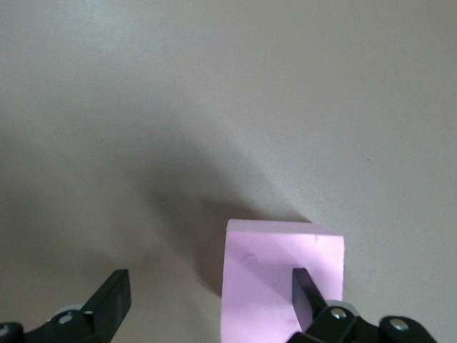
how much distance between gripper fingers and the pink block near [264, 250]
3.7cm, roughly.
